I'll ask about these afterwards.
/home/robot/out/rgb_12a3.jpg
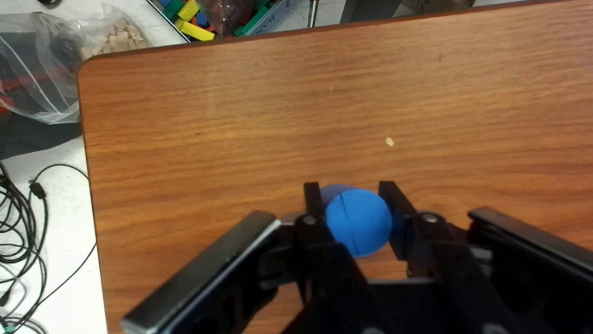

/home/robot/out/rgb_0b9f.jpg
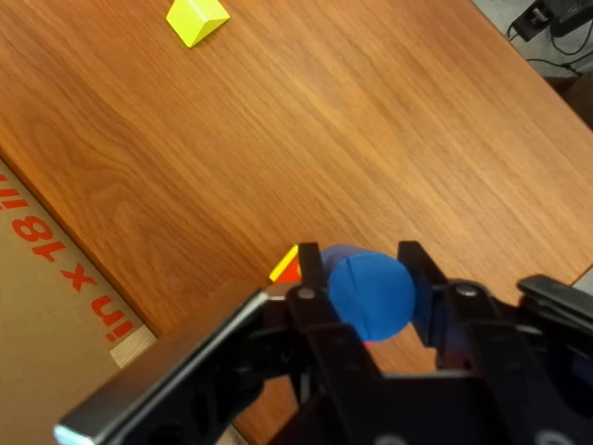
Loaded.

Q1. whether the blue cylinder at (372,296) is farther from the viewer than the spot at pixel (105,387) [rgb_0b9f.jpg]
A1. yes

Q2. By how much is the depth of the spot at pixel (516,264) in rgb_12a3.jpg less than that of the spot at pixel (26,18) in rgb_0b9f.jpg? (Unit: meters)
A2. 0.249 m

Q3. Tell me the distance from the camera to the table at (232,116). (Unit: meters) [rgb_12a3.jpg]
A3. about 0.220 m

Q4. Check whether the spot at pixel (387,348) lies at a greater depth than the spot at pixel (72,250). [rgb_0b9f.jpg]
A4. no

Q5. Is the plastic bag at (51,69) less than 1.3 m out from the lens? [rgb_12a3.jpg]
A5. yes

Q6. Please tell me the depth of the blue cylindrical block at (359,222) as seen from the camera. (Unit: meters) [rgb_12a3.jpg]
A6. about 0.143 m

